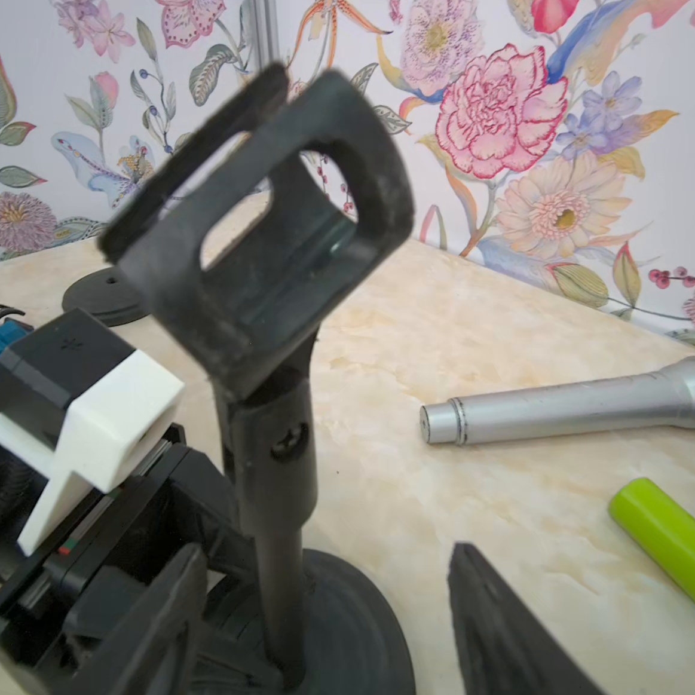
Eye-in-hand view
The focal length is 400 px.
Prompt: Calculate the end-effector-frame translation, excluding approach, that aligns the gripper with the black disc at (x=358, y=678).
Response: Right by 1.2 centimetres; down by 9.4 centimetres.

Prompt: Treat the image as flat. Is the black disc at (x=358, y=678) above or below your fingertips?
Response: Below.

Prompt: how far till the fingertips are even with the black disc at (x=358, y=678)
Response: 2.5 centimetres.

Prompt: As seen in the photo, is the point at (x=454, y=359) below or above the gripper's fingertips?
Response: Above.

